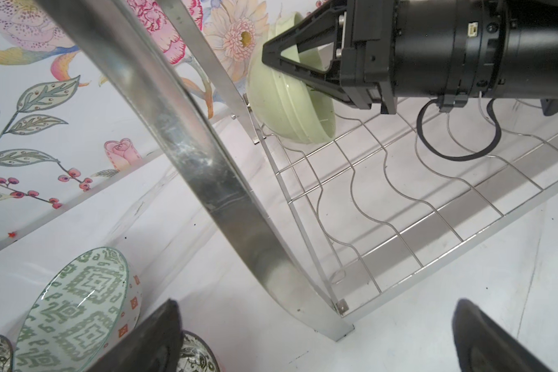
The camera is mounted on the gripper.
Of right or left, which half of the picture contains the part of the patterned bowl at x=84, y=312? left
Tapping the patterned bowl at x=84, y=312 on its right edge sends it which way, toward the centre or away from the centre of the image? away from the centre
